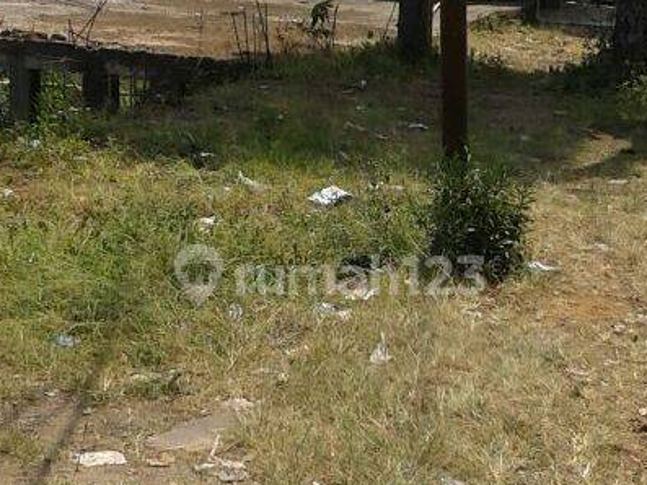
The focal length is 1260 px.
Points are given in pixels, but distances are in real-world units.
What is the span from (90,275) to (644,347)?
8.08ft

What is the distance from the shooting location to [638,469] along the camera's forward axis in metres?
4.17

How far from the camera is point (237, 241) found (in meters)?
6.29

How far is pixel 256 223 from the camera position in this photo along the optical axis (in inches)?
265

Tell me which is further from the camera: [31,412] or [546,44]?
[546,44]

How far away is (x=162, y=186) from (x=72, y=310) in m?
2.06

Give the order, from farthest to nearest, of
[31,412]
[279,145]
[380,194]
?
[279,145]
[380,194]
[31,412]

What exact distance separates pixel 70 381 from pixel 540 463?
1.81m

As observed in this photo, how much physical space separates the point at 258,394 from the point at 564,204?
3.58 meters

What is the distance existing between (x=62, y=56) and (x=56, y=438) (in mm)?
7973

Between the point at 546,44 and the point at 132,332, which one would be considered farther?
the point at 546,44

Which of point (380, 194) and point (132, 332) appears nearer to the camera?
point (132, 332)

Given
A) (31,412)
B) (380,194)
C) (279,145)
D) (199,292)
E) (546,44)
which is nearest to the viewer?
(31,412)

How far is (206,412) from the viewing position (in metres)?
4.60

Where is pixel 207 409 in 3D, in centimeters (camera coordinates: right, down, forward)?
(-42, 61, 462)

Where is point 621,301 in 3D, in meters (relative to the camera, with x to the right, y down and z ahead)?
(1.40, 0.28, 5.93)

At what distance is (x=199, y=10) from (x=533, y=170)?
9335 millimetres

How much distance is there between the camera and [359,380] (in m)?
4.74

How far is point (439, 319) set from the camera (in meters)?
5.45

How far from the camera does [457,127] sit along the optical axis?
7.07m

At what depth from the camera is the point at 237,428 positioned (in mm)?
4353

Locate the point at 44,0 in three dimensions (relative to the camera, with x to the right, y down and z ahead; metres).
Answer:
(-3.68, -3.20, 16.81)

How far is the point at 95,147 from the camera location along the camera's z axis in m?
8.42
